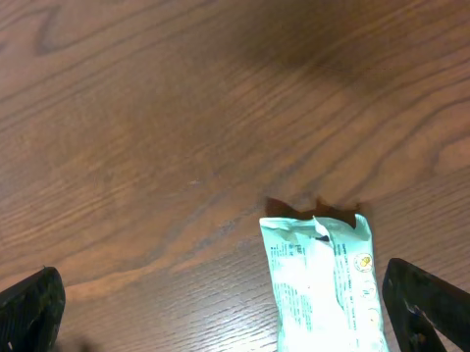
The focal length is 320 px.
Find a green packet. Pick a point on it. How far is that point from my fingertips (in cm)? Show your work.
Where the fingertips would meet: at (215, 292), depth ~ 9.5 cm
Green packet: at (320, 250), depth ~ 21.8 cm
Ahead = object depth - fingertip depth = 21.8 - 9.5 = 12.3 cm
Right of the fingertips ~ 7.2 cm
Down from the fingertips ~ 1.7 cm
Straight-line distance = sqrt(ahead**2 + right**2 + down**2) = sqrt(12.3**2 + 7.2**2 + 1.7**2) = 14.4 cm
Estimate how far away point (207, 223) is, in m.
0.27
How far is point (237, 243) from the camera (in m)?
0.26
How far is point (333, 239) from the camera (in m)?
0.22
